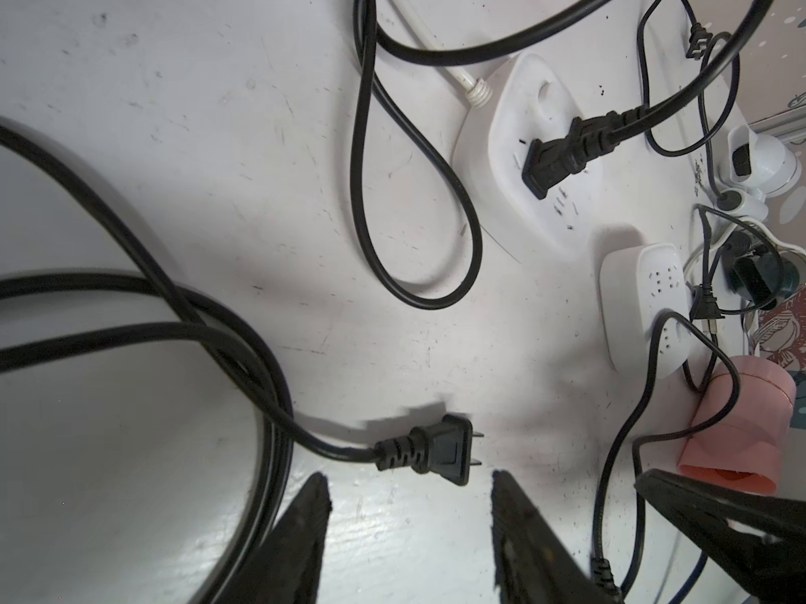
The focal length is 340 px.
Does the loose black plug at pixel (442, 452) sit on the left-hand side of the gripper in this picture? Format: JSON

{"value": false}

